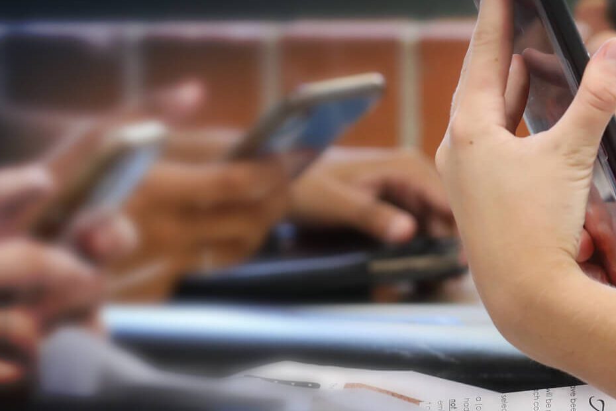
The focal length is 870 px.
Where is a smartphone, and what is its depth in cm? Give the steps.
Position in the image: (310, 121)
Opposite edges: (229, 158), (382, 79)
Size in pixels = sqrt((382 - 229)^2 + (158 - 79)^2) = 172 px
True size ≈ 13.0 cm
Depth = focal length * true size / size in pixels = 870 * 13.0 / 172 = 65.8 cm
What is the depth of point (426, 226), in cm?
82.2
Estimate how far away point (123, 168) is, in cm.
53.1
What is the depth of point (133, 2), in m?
0.574
